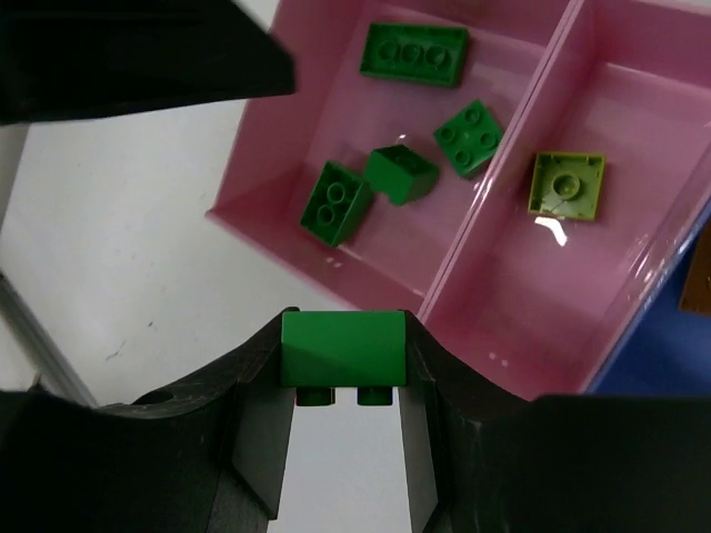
> distance camera point (516, 307)
Answer in m.
Around 0.251 m.
> Check whether the distance from the camera to point (217, 124) exceeds 0.55 m. (Y/N)
N.
> What's the camera depth reading for point (554, 83) (m)?
Around 0.187 m.
> Camera-to-point (303, 466) range (m)?
Around 0.333 m.
